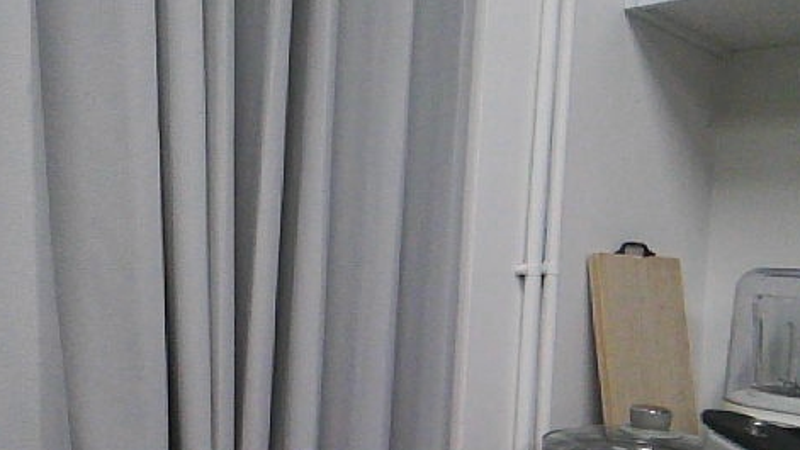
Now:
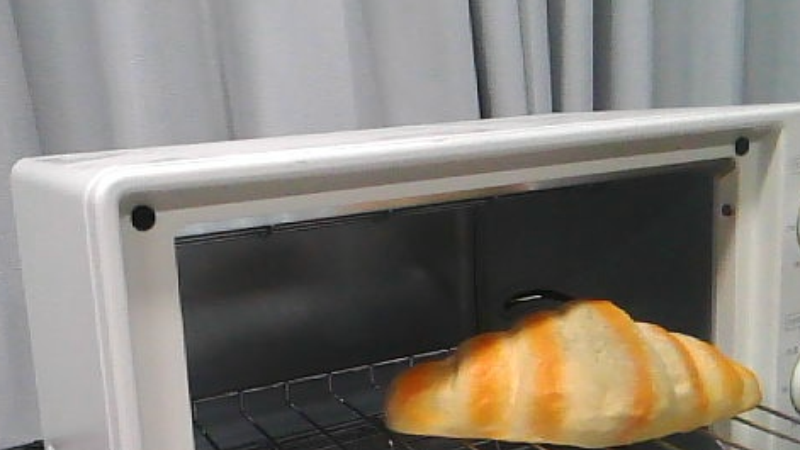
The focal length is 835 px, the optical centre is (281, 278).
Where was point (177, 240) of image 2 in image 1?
out of view
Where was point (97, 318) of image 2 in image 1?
out of view
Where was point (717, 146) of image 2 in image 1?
out of view
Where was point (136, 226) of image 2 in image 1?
out of view
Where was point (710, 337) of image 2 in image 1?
out of view
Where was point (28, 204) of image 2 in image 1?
out of view
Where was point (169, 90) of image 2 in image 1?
out of view
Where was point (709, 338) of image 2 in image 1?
out of view
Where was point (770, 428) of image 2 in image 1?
out of view
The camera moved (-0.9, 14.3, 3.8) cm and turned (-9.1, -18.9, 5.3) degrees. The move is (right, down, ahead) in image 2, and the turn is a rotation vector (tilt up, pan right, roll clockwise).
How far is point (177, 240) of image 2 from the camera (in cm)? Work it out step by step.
In image 1: out of view, so can't triangulate
Estimated depth ≈ 26.4 cm
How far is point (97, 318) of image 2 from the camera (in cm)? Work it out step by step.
In image 1: out of view, so can't triangulate
Estimated depth ≈ 26.3 cm
